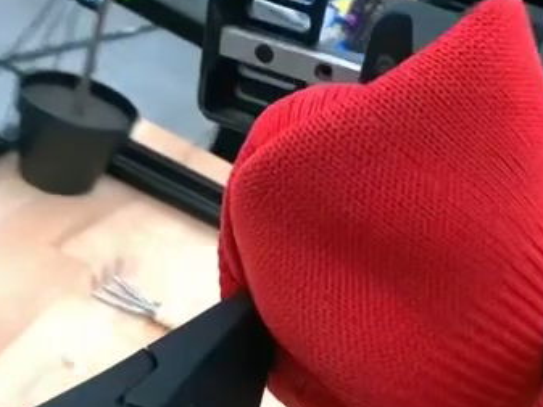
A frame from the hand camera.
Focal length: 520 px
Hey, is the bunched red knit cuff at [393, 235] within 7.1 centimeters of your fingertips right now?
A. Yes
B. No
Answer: A
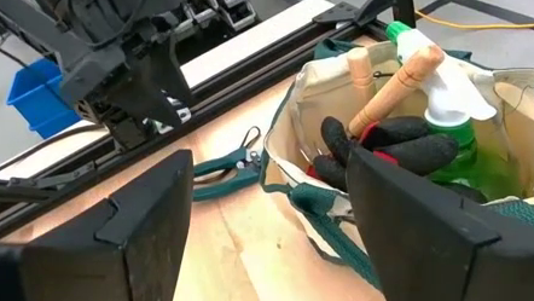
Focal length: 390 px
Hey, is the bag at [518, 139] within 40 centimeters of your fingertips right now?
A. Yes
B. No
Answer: A
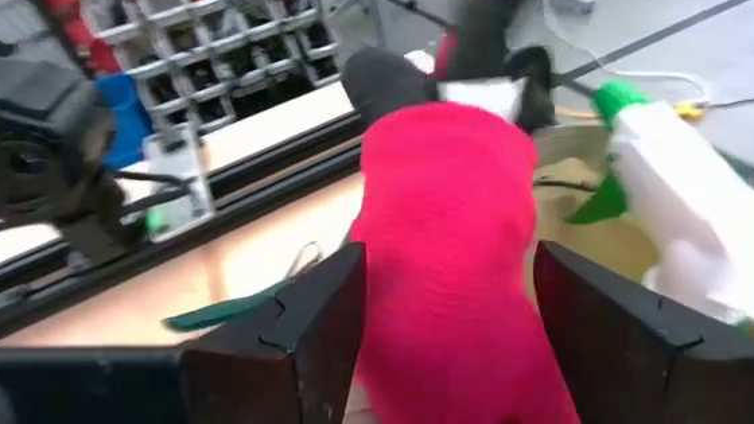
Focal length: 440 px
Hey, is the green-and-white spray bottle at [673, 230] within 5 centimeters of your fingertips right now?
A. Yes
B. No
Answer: B
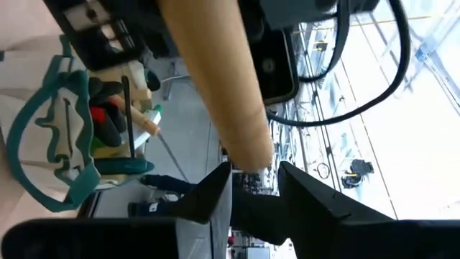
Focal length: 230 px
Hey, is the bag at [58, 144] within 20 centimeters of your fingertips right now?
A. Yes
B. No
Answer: B
